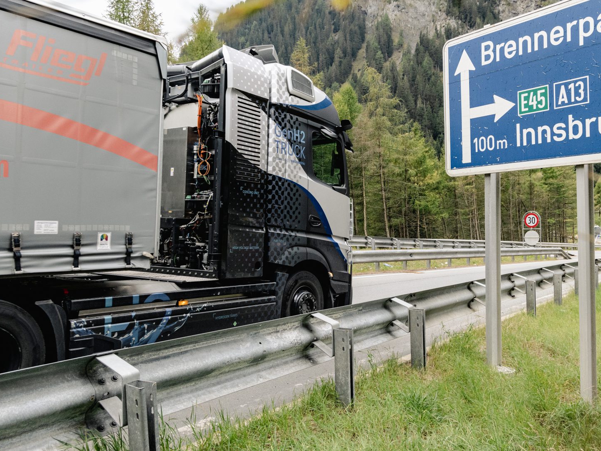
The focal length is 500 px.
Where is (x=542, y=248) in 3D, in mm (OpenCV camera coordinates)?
(13846, 1299, 27967)

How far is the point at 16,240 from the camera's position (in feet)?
12.6

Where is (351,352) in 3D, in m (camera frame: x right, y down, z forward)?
(0.35, 0.87, 3.44)

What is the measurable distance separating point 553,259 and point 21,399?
33.0 metres

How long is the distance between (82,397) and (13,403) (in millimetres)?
279

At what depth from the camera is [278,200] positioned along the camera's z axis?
6065 millimetres

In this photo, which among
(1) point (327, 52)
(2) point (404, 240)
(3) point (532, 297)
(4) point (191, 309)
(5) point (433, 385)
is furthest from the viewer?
(2) point (404, 240)

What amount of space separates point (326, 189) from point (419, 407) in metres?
3.89

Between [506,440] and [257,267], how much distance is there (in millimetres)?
3489

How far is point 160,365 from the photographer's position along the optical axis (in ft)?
8.65

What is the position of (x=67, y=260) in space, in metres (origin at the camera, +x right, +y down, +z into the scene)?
(-1.86, 0.28, 4.14)

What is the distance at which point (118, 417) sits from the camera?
260cm

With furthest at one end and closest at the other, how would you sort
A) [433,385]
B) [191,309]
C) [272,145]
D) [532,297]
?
[532,297] > [272,145] > [191,309] > [433,385]

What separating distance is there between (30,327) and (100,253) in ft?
2.52

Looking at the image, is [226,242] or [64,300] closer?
[64,300]

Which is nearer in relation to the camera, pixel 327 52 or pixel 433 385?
pixel 327 52

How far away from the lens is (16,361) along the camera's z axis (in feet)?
12.8

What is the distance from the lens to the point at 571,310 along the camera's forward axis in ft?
26.4

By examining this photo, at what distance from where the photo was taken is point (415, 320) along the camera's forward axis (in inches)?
169

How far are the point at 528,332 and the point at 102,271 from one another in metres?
4.80

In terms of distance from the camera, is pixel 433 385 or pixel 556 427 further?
pixel 433 385

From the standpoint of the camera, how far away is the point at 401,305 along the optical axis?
4.53m

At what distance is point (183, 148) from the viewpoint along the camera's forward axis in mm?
5882
